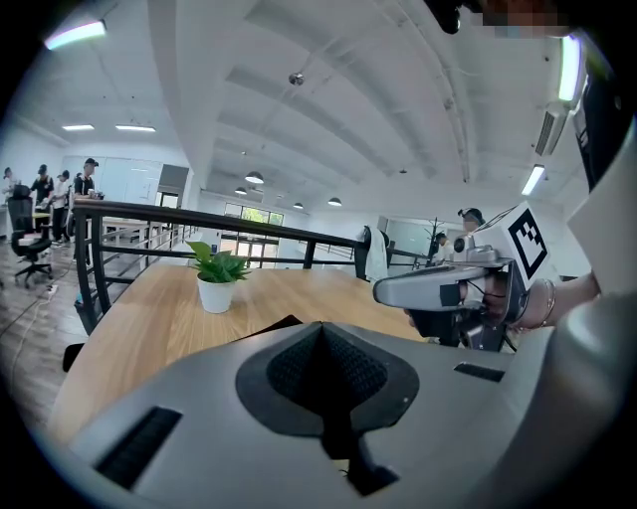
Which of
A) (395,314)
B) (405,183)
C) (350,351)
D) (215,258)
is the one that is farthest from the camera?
(405,183)

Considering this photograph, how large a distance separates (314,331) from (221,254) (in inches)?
16.04

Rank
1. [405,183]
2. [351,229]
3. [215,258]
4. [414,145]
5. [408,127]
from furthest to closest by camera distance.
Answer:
[351,229] → [405,183] → [414,145] → [408,127] → [215,258]

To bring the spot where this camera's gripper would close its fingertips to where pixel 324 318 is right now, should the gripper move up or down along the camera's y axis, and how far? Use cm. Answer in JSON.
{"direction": "down", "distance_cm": 16.5}

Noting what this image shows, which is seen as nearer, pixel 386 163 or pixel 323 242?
pixel 323 242

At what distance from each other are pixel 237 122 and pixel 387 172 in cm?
471.4

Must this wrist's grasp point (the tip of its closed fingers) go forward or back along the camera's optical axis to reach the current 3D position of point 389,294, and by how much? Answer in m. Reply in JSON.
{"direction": "forward", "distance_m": 0.021}

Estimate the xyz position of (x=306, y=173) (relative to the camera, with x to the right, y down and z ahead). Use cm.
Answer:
(-48.9, -293.8, 531.9)

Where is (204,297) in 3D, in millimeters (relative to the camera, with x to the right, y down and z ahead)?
(-301, 124, 332)

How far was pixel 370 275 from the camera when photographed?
1147 millimetres

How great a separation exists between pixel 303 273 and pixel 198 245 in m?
0.625

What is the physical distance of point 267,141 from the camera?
3.621 m

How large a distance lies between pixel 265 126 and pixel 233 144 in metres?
1.343

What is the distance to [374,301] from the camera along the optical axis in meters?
0.676

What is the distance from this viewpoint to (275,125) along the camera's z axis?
3.053 m

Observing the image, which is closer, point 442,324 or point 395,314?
point 442,324

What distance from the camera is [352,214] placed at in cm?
623.7

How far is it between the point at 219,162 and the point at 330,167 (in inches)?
160.70

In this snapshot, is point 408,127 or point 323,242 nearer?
point 323,242

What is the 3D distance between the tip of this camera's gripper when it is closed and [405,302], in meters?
0.071

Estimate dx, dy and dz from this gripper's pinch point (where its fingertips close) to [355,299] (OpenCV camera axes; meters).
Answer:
(0.161, 0.172, 0.555)

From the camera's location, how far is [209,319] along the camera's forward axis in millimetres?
317

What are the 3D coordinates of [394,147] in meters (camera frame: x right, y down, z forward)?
(1.969, -2.702, 3.234)

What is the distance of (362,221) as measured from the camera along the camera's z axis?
6045 millimetres

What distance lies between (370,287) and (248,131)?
467.9 cm

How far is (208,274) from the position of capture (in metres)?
0.333

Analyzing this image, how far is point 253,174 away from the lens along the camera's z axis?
11.925ft
